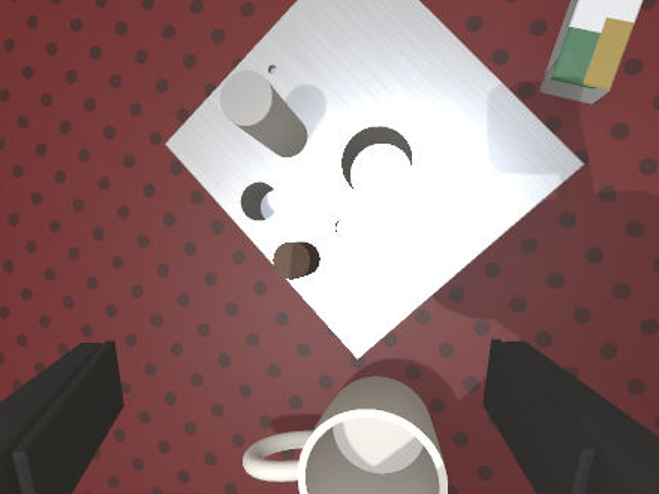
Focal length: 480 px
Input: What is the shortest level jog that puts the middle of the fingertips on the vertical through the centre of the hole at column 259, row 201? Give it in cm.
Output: around 7.1 cm
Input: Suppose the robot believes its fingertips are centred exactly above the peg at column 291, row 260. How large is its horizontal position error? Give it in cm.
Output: around 3.5 cm
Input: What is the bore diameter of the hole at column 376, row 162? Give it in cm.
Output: around 3.4 cm
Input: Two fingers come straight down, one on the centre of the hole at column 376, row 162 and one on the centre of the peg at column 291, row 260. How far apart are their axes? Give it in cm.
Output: around 5.8 cm
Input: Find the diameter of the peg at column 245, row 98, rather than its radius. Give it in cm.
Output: around 2.0 cm
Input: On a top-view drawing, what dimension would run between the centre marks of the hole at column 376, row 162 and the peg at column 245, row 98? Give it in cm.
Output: around 4.5 cm
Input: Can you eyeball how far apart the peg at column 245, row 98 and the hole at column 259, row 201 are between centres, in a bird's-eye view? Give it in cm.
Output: around 3.5 cm
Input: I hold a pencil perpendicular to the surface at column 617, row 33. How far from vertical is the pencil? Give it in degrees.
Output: around 0°
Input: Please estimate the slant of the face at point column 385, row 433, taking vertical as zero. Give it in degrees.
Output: around 90°
